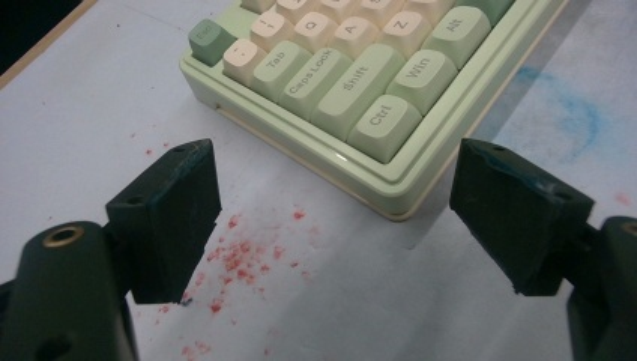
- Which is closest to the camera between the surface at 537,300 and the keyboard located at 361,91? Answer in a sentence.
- Of the surface at 537,300 and the keyboard located at 361,91, the camera is closer to the surface at 537,300.
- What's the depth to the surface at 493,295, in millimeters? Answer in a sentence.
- The camera sees the surface at 493,295 at a depth of 104 millimeters.
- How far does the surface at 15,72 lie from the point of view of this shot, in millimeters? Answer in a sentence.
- The distance from the camera to the surface at 15,72 is 342 millimeters.
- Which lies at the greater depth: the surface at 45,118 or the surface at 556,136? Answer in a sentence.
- As for the surface at 45,118 and the surface at 556,136, the farther away is the surface at 45,118.
